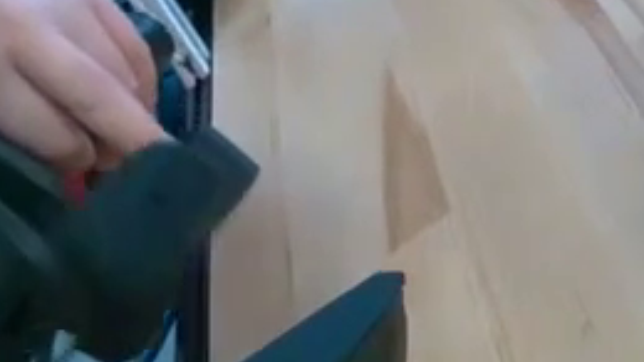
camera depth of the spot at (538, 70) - 32.8 cm
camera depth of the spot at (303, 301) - 35.5 cm
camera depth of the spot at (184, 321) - 41.0 cm
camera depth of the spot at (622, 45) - 30.1 cm
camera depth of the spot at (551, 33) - 33.5 cm
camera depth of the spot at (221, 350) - 37.6 cm
